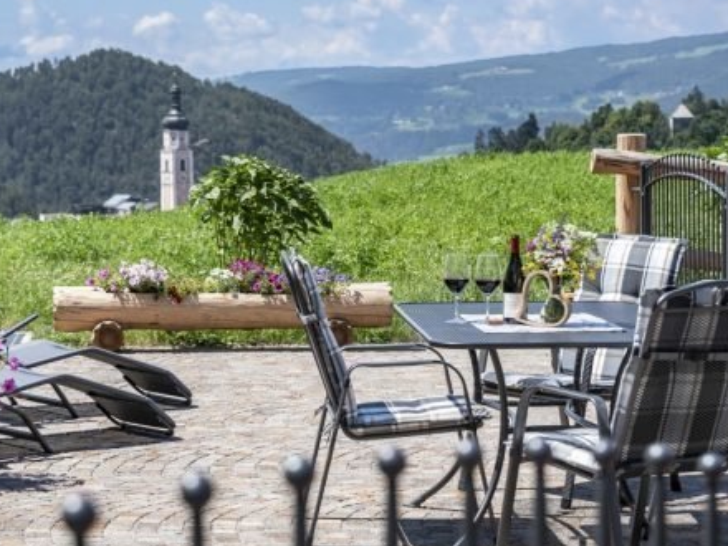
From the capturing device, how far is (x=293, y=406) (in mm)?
9458

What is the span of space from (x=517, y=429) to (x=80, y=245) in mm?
14670

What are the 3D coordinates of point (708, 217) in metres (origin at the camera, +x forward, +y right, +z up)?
(10.16, 2.23, 0.36)

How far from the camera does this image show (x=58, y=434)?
851 cm

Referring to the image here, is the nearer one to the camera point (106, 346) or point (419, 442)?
point (419, 442)

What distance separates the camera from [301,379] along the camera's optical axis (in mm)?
10606

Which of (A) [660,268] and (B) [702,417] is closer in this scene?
(B) [702,417]

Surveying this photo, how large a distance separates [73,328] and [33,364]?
367cm

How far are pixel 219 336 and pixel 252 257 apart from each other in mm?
880

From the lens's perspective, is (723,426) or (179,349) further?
(179,349)

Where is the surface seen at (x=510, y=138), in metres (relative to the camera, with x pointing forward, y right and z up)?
(50.24, 4.71, 4.34)

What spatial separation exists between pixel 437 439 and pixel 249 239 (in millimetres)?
5064

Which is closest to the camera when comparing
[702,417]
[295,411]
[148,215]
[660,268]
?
[702,417]

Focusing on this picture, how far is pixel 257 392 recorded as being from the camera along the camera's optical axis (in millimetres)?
10012

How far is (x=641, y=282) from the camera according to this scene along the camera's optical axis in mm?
7682

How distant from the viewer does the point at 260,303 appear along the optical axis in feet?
39.2

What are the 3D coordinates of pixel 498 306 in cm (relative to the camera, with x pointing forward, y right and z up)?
(732, 63, -16)

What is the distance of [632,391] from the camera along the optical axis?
5.15m

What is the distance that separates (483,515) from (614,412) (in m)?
1.13

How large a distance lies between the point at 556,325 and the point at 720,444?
129 cm

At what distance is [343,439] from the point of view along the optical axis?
819 cm

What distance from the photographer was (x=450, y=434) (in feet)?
27.2

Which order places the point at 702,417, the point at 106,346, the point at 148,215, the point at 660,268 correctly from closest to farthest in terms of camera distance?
the point at 702,417 < the point at 660,268 < the point at 106,346 < the point at 148,215
